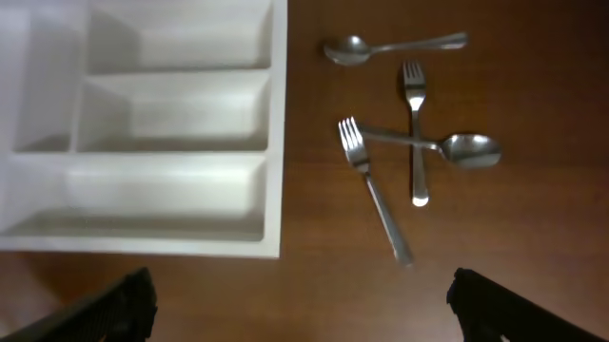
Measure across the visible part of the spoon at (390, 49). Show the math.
True span ≈ 18.1 cm
Edges: (324, 51), (462, 47)
Span in the image = √((462 − 324)² + (51 − 47)²) = 138 px
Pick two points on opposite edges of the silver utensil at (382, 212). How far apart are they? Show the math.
True span ≈ 19.2 cm
Edges: (342, 120), (404, 263)
Span in the image = √((404 − 342)² + (263 − 120)²) = 156 px
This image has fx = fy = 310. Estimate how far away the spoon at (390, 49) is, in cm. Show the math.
Depth = focal length × true span ÷ span in the image = 310 × 18.1 ÷ 138 = 40.7 cm
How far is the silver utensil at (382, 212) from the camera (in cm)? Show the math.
Depth = focal length × true span ÷ span in the image = 310 × 19.2 ÷ 156 = 38.2 cm
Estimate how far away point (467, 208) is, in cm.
37.1
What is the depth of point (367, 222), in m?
0.38
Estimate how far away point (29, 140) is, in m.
0.40
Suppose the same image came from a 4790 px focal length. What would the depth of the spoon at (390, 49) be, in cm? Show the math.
Depth = focal length × true span ÷ span in the image = 4790 × 18.1 ÷ 138 = 628.3 cm
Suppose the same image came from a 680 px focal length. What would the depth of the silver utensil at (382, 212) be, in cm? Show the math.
Depth = focal length × true span ÷ span in the image = 680 × 19.2 ÷ 156 = 83.7 cm
